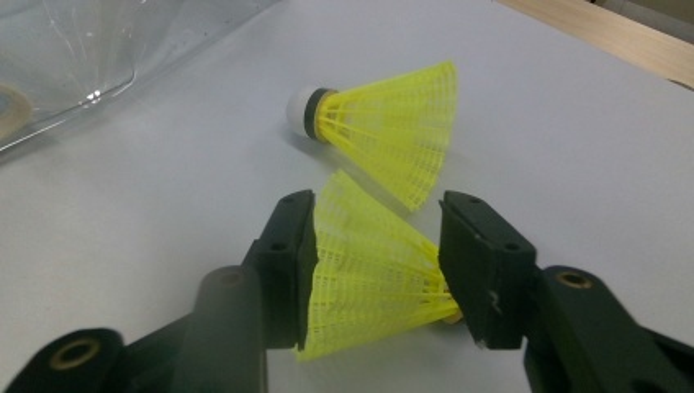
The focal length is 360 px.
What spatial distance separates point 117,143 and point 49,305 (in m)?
0.082

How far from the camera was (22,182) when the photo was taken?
16.5 centimetres

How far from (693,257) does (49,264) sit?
29.2 centimetres

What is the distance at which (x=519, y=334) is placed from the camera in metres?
0.074

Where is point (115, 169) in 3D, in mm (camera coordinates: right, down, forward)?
(-113, -14, 173)

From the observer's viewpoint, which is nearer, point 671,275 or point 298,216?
point 298,216

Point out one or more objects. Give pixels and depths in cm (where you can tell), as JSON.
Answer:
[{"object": "yellow shuttlecock", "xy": [372, 277]}, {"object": "white table", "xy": [164, 213], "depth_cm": 16.3}, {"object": "clear bag", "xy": [74, 49]}]

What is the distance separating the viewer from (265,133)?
0.625 feet

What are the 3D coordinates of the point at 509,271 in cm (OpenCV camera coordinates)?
(3.3, 1.5, 7.1)

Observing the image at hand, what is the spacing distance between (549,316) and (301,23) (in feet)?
0.774

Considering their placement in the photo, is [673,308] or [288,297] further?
[673,308]

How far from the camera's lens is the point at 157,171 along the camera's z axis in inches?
6.84

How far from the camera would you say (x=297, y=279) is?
0.249ft

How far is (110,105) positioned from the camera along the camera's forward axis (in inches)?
7.59

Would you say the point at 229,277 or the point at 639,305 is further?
the point at 639,305

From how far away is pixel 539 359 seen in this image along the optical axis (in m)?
0.067

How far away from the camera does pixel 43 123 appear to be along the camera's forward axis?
0.182 m

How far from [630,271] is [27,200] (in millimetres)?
281
